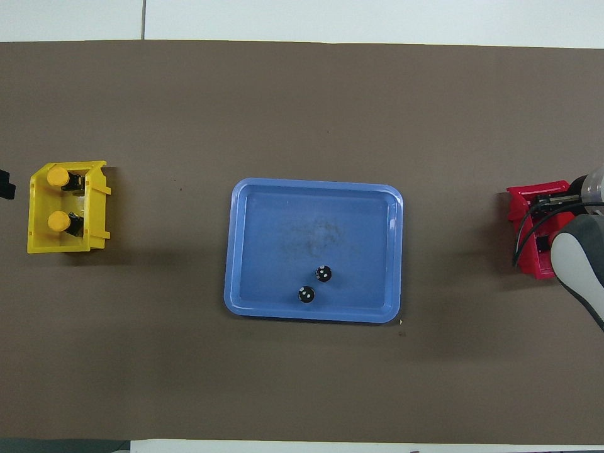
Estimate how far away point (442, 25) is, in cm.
91.0
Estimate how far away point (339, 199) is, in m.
0.855
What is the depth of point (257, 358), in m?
0.831
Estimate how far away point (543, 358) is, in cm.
82.6
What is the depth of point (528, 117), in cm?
88.2
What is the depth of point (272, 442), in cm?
81.3
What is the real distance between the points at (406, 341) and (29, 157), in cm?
84.4
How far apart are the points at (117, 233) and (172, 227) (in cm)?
10.6
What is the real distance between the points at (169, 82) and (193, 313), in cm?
47.3
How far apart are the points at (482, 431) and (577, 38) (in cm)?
81.9
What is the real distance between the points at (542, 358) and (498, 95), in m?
0.530
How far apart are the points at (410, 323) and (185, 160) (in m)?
0.555
